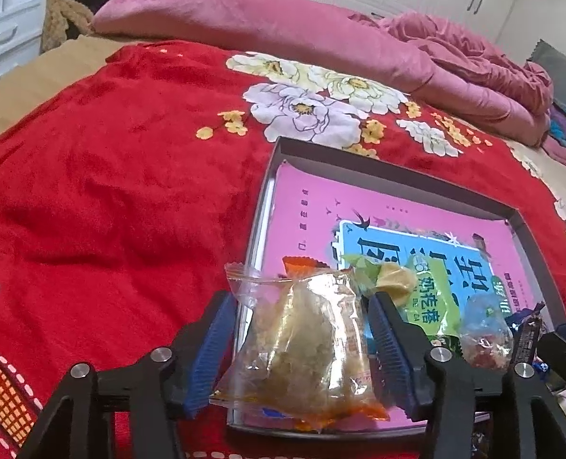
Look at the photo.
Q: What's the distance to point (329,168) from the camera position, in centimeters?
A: 27 cm
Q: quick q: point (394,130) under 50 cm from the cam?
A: Yep
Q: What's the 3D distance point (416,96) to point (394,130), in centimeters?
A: 32 cm
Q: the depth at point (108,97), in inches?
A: 11 in
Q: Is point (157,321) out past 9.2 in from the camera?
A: Nope
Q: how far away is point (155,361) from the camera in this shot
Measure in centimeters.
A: 7 cm
